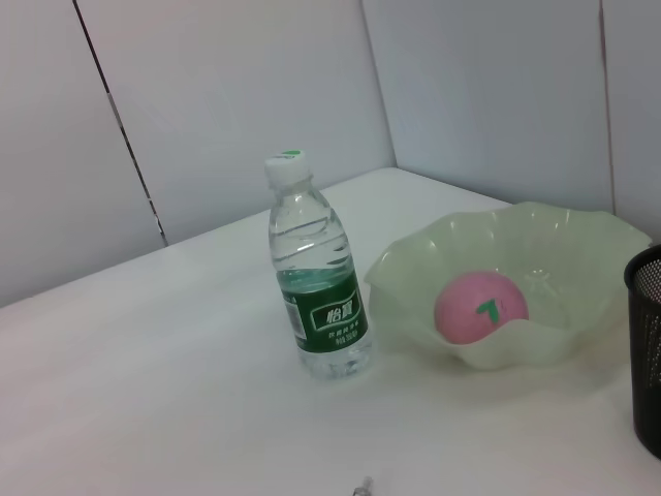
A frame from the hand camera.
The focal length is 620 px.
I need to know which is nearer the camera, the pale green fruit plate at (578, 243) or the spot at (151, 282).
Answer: the pale green fruit plate at (578, 243)
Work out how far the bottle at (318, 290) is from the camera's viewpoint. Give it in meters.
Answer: 0.455 meters
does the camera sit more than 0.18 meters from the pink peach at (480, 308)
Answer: yes
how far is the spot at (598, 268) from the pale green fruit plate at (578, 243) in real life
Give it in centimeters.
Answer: 3.1 centimeters
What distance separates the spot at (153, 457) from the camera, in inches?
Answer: 18.0 inches
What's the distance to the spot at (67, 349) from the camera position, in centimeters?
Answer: 64.8 centimeters
